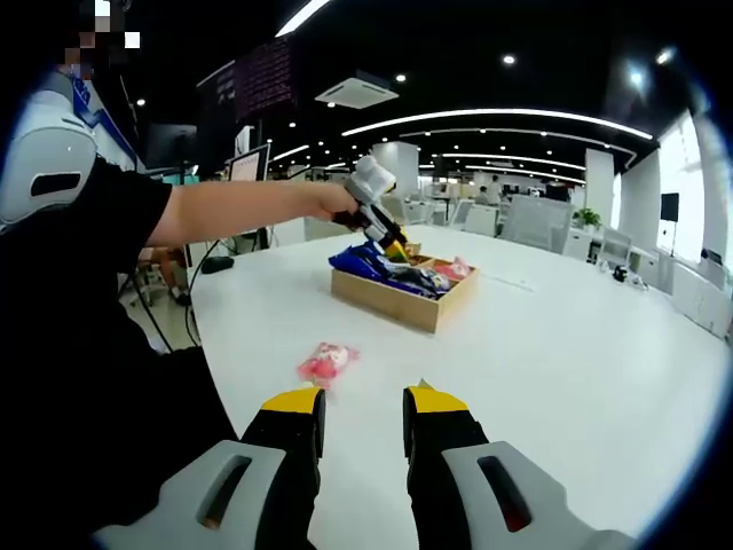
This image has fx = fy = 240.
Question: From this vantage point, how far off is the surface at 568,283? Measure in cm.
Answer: 48.2 centimetres.

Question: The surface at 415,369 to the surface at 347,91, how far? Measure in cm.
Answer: 357.7 centimetres.

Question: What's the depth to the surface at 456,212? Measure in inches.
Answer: 94.0 inches.

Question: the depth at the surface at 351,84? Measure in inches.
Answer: 93.6 inches.

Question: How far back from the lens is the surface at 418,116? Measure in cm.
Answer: 375.1 centimetres.

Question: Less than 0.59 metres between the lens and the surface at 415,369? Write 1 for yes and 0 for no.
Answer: 1

